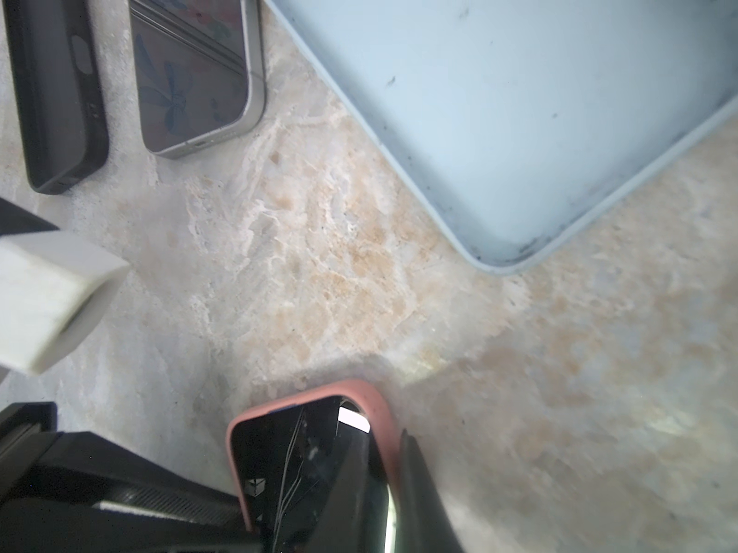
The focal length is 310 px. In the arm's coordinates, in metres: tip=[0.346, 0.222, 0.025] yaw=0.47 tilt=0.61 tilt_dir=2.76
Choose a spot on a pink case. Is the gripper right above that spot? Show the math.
Pink case: at (356, 390)
Where the gripper would land: (386, 446)
Offset right in the image ≈ -0.013 m
Offset up in the image ≈ 0.014 m
Image right, in the arm's axes = (cos(yaw), sin(yaw)) = (cos(0.47), sin(0.47)) = (0.892, 0.453)
Image up, in the arm's axes = (-sin(yaw), cos(yaw)) = (-0.453, 0.892)
Move = offset right × image right + offset up × image up = -0.013 × (0.892, 0.453) + 0.014 × (-0.453, 0.892) = (-0.018, 0.007) m
New position = tip + move = (0.346, 0.222) + (-0.018, 0.007) = (0.328, 0.229) m
Distance to move = √((-0.018)² + 0.007²) = 0.019 m
Lined up (within 0.02 m)? 0.019 < 0.02, so yes
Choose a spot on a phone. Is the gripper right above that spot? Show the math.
Phone: at (196, 39)
Where the gripper would land: (386, 446)
Offset right in the image ≈ -0.084 m
Offset up in the image ≈ 0.141 m
Image right, in the arm's axes = (cos(yaw), sin(yaw)) = (cos(0.47), sin(0.47)) = (0.892, 0.453)
Image up, in the arm's axes = (-sin(yaw), cos(yaw)) = (-0.453, 0.892)
Move = offset right × image right + offset up × image up = -0.084 × (0.892, 0.453) + 0.141 × (-0.453, 0.892) = (-0.139, 0.088) m
New position = tip + move = (0.346, 0.222) + (-0.139, 0.088) = (0.207, 0.310) m
Distance to move = √((-0.139)² + 0.088²) = 0.165 m
Lined up (within 0.02 m)? 0.165 ≥ 0.02, so no
